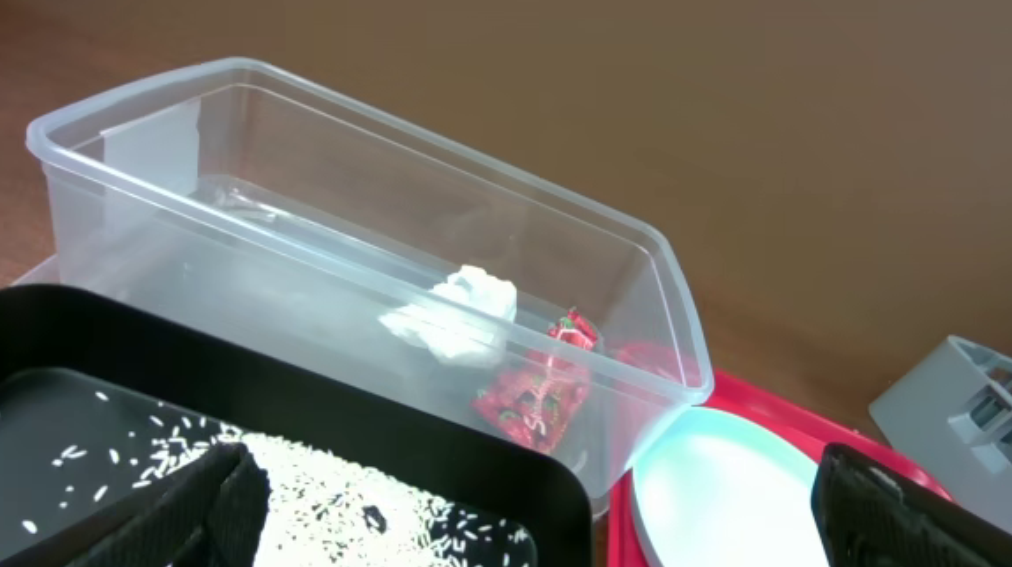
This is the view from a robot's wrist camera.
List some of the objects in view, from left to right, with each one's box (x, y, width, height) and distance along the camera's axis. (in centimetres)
- clear plastic container: [26, 58, 688, 440]; 40.4 cm
- crumpled white tissue: [379, 266, 138, 102]; 24.9 cm
- red candy wrapper: [473, 310, 126, 144]; 26.9 cm

